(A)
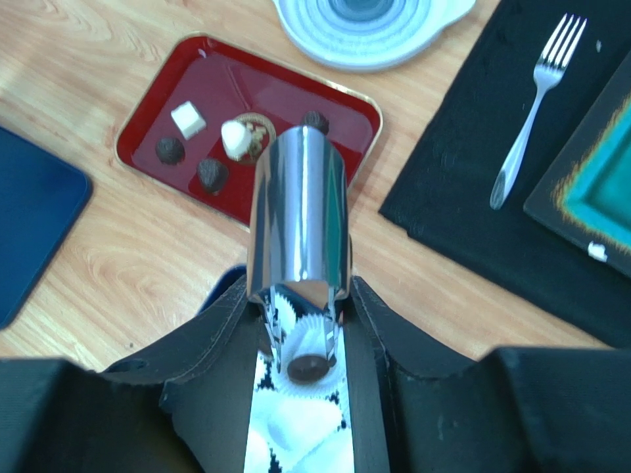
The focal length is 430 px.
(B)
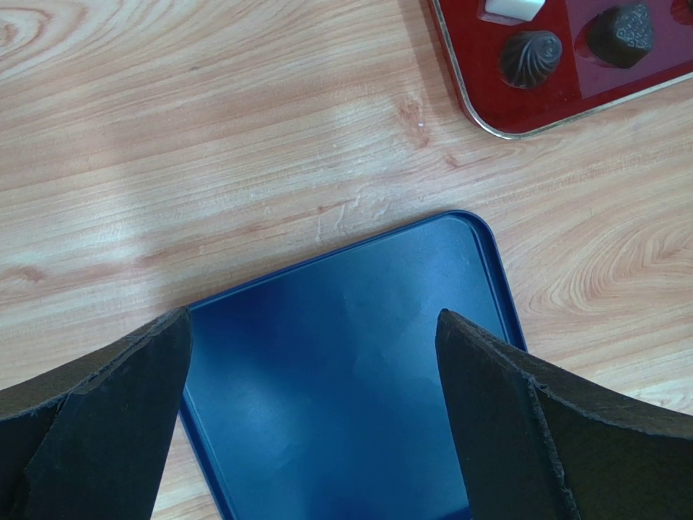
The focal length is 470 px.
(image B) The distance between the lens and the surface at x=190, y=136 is 9 inches.
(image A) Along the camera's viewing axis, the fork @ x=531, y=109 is 16 inches out.
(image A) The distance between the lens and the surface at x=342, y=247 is 5 inches.
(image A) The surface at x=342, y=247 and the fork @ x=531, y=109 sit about 15 inches from each other.
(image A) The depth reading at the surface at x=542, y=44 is 17 inches.
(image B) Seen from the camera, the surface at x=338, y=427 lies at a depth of 10 inches.
